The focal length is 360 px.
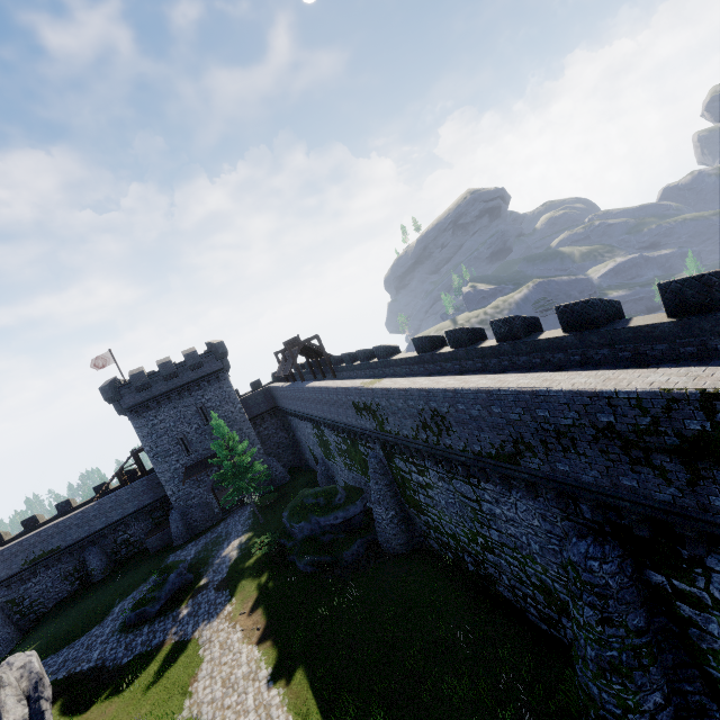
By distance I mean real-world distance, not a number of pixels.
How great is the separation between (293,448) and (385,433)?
94.5 feet

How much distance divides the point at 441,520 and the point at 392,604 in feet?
15.7

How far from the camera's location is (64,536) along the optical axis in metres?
34.7

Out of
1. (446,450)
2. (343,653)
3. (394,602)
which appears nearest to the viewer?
(446,450)

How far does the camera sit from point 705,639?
26.6 feet

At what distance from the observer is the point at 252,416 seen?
137 feet

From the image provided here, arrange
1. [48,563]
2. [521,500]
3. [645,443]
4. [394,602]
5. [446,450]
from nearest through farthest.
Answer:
[645,443], [521,500], [446,450], [394,602], [48,563]

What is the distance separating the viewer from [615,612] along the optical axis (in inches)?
351

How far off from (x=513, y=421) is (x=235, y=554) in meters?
27.0

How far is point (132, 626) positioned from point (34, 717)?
11739mm

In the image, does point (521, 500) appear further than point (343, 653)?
No

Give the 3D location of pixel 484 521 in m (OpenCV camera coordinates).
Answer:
(4.90, 6.36, 14.18)

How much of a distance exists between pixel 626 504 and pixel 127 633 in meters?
29.9

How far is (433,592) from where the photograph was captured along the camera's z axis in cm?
1725

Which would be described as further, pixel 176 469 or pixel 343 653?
pixel 176 469

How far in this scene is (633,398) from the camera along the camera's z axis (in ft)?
22.2

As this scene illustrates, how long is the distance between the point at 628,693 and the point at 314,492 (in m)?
19.9

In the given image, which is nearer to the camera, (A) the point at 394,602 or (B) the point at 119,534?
(A) the point at 394,602

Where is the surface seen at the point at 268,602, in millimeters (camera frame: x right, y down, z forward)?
(-5472, 14468, 21484)

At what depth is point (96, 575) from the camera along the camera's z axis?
3472 centimetres

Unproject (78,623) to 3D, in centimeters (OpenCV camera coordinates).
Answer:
(-2182, 2043, 2788)

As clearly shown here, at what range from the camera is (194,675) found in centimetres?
1825

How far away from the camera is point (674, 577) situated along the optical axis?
26.7ft
